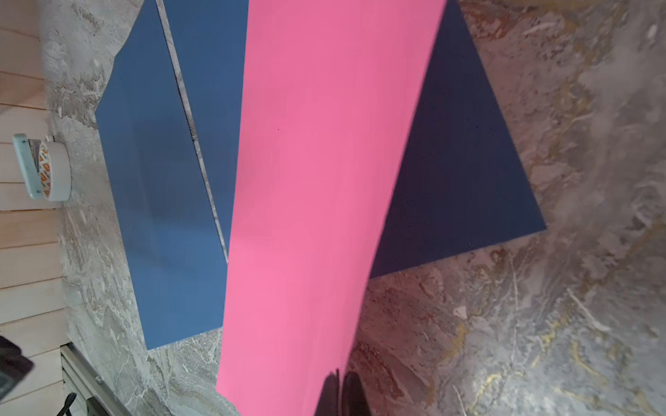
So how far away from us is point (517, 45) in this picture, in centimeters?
12.0
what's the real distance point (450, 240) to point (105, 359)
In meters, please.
0.564
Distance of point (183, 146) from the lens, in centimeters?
28.6
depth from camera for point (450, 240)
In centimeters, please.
14.1
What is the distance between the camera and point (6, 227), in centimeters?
60.6
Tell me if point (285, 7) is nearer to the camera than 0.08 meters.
No.
